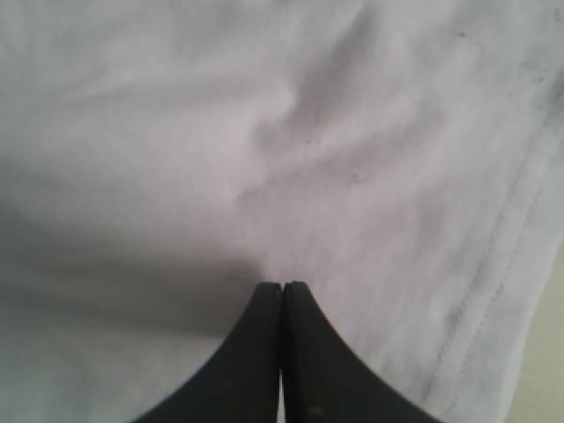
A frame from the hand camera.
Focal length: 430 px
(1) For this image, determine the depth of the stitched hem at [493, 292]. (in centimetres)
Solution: ~14.6 cm
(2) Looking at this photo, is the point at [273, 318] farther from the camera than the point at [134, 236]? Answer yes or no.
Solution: no
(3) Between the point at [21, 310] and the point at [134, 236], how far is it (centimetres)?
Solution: ~4.0 cm
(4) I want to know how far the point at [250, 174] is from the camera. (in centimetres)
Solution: ~13.7 cm
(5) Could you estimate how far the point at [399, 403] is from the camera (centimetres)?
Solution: ~6.6 cm
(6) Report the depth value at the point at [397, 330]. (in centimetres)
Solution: ~14.3 cm
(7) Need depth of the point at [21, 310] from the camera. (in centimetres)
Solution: ~13.1 cm
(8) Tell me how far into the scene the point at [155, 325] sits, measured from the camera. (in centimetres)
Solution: ~13.4 cm
